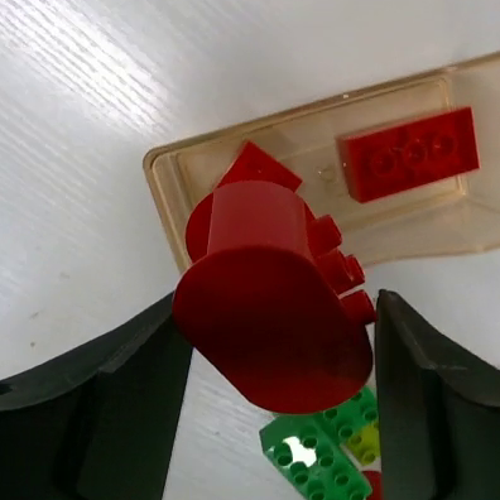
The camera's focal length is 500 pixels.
the red lego @ (398, 158) forward separation from the gripper tips along the gripper's pointing direction: 106 millimeters
the orange-tinted container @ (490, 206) forward separation from the gripper tips along the gripper's pointing direction: 115 millimeters
lateral gap from the jaws to the red lego @ (398, 158): right: 56 millimeters
the orange-tinted container left-right offset from the gripper axis: right: 117 millimeters
